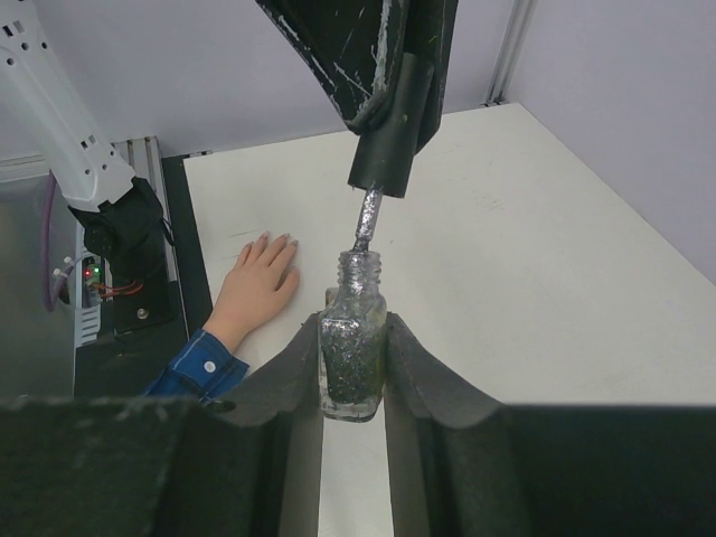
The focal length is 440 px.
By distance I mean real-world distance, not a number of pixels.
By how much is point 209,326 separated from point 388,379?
0.417 metres

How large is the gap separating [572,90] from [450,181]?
0.978ft

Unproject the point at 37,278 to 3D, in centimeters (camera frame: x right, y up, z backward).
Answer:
(-43.2, -0.6, -57.9)

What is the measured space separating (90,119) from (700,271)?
83.8 cm

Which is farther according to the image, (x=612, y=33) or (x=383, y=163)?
(x=612, y=33)

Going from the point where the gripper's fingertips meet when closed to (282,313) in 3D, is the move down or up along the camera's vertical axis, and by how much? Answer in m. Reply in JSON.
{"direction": "down", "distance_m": 0.034}

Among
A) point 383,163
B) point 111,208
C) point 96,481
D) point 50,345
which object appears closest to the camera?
point 96,481

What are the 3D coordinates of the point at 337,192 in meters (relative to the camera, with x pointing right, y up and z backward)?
(-0.037, 0.133, -0.719)

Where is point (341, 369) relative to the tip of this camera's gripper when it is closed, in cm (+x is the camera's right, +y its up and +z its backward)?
(-0.3, -0.8, 3.4)

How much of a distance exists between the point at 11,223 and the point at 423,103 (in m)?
0.747

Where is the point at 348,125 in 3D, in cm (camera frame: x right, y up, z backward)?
(-0.3, 4.1, -11.9)

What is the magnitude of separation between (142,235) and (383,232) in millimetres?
333

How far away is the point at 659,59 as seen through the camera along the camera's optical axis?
2.104 ft

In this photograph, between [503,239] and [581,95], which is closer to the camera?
[503,239]

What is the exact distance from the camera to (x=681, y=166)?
651 millimetres

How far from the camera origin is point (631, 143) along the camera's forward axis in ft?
2.347

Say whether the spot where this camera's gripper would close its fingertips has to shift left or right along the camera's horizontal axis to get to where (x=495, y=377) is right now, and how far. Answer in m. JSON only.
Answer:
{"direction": "right", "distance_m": 0.167}

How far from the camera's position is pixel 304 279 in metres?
0.604

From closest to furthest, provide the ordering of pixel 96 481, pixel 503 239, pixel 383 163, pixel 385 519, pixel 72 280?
pixel 96 481 < pixel 383 163 < pixel 385 519 < pixel 72 280 < pixel 503 239

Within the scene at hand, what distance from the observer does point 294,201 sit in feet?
2.292

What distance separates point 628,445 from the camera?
0.033 m

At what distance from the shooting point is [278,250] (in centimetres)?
60.2

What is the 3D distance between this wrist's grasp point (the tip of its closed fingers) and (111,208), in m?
0.423

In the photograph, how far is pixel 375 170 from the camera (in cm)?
11.5

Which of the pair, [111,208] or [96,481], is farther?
[111,208]

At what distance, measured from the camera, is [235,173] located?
2.401 feet

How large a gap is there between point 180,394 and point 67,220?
0.388 m
